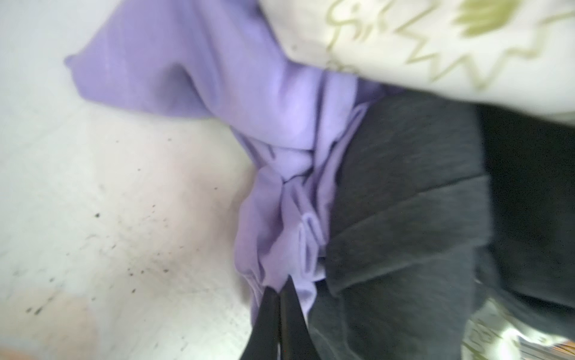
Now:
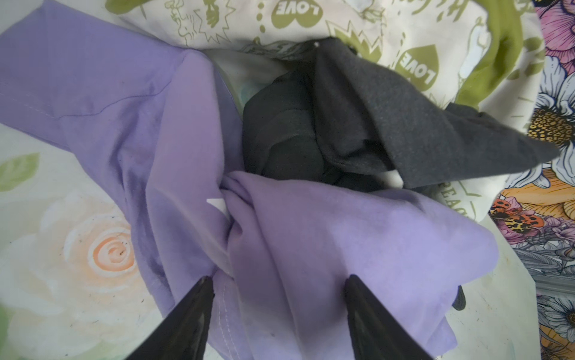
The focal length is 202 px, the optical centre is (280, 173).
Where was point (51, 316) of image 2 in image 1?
out of view
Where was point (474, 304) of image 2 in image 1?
out of view
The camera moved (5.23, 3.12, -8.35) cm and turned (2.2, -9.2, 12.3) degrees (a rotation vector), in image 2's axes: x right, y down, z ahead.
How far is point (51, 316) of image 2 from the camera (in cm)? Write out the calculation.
Same point in image 1: out of view, so can't triangulate
Estimated depth ≈ 13.0 cm
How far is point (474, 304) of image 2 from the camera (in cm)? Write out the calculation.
Same point in image 1: out of view, so can't triangulate
Estimated depth ≈ 39.6 cm
